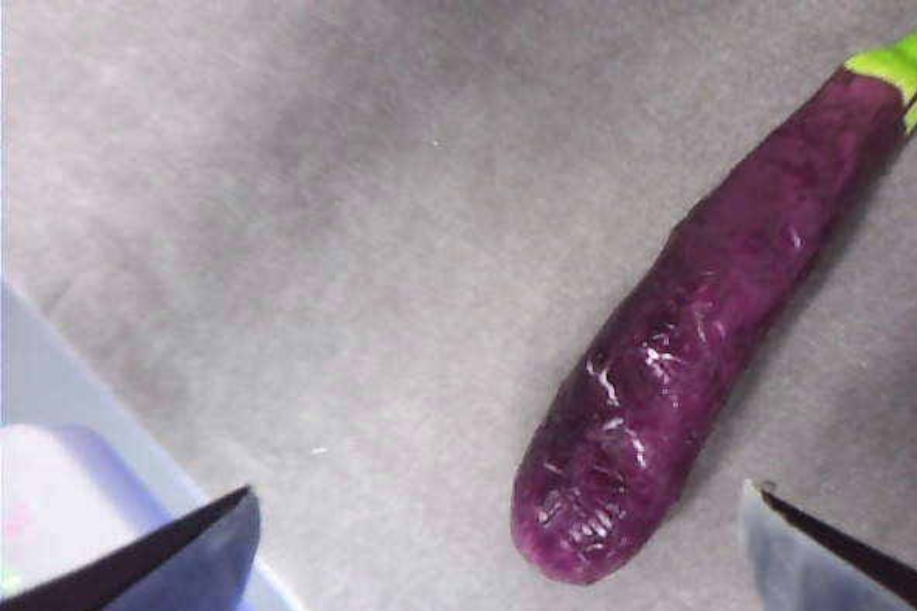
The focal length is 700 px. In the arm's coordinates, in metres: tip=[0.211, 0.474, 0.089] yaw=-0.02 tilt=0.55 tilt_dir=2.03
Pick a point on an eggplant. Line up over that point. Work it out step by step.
Eggplant: at (622, 433)
Where the gripper would land: (547, 494)
Gap right in the image ~ 0.019 m
Gap up in the image ~ 0.014 m
Image right, in the arm's axes = (cos(yaw), sin(yaw)) = (cos(-0.02), sin(-0.02)) = (1.000, -0.020)
Image up, in the arm's axes = (-sin(yaw), cos(yaw)) = (0.020, 1.000)
Move = gap right * image right + gap up * image up = 0.019 * (1.000, -0.020) + 0.014 * (0.020, 1.000) = (0.019, 0.014) m
Goal = tip + move = (0.211, 0.474) + (0.019, 0.014) = (0.230, 0.488) m
Length of the move = sqrt(0.019**2 + 0.014**2) = 0.024 m
Lined up before moving (within 0.02 m)? 0.024 >= 0.02, so no
